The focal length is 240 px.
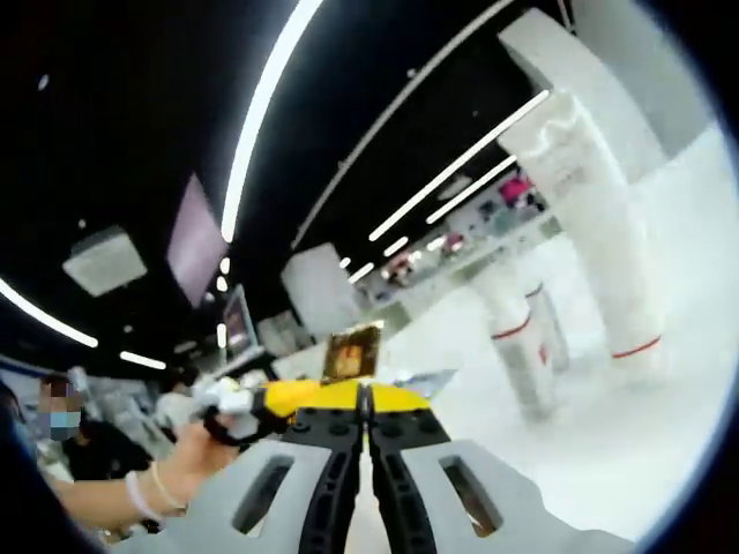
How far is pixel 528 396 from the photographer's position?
0.416ft

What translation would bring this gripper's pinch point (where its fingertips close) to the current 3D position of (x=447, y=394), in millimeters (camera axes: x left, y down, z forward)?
(-85, 87, 132)

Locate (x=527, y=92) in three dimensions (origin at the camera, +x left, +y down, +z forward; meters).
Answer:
(-2.667, -3.053, 2.570)

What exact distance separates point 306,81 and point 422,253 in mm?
3849

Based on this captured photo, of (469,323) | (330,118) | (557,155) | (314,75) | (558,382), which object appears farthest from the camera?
(330,118)

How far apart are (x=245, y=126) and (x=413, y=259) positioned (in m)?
3.977

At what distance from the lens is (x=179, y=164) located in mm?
1634

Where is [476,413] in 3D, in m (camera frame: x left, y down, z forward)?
(-0.102, 0.130, 0.188)

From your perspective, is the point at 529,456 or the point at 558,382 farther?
the point at 558,382

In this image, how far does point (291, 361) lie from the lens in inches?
78.17

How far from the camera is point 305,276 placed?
462.0 cm

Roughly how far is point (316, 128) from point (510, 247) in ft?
7.816

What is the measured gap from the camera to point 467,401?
8.63 inches

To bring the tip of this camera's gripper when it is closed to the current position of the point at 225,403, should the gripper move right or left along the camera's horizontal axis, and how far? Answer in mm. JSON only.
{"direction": "left", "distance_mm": 135}

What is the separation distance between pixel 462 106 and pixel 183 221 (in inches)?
142.35

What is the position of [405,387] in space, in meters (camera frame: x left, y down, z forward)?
(-0.059, 0.171, 0.346)

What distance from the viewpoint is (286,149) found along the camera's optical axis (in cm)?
246.8

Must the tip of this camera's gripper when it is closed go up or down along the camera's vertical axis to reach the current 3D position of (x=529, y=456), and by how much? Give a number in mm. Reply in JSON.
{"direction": "down", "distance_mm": 62}

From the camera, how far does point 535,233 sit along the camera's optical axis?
176.8 centimetres

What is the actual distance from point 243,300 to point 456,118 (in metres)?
3.721

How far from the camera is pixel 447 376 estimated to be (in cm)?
30.4

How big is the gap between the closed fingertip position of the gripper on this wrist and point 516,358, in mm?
84

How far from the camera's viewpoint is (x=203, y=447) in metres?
0.154

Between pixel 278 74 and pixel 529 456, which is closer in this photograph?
pixel 529 456

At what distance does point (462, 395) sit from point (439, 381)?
0.230 ft

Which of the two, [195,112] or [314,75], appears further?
[314,75]

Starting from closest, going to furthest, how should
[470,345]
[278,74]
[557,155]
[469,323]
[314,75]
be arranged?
[557,155] → [470,345] → [469,323] → [278,74] → [314,75]
